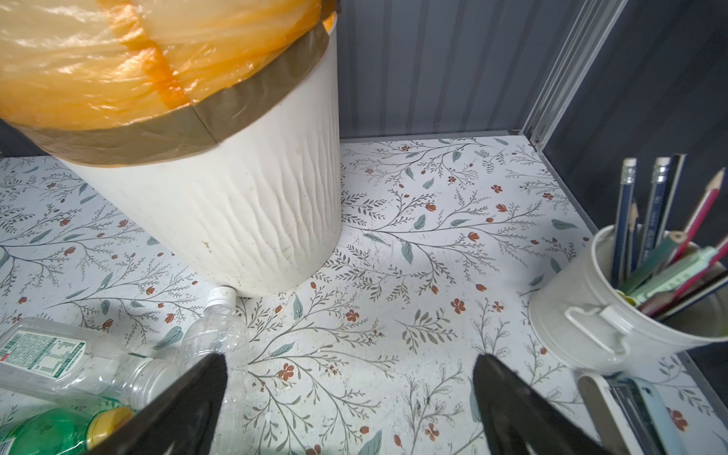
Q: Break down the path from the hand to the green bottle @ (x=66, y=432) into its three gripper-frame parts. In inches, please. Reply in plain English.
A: About 10 in to the left, 6 in down and 2 in forward.
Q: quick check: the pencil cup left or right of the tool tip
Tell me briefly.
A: Right, as far as I can tell.
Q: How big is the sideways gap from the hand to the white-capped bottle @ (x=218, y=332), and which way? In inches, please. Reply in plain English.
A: 5 in to the left to line up with the white-capped bottle @ (x=218, y=332).
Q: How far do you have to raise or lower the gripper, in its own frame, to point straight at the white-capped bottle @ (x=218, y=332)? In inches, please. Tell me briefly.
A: The gripper should go 5 in down.
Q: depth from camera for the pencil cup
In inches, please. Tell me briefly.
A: Depth: 8 in.
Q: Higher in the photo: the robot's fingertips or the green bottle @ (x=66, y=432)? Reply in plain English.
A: In the photo, the robot's fingertips appear higher than the green bottle @ (x=66, y=432).
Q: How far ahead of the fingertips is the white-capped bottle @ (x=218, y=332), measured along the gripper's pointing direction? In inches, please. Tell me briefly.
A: Approximately 5 in.
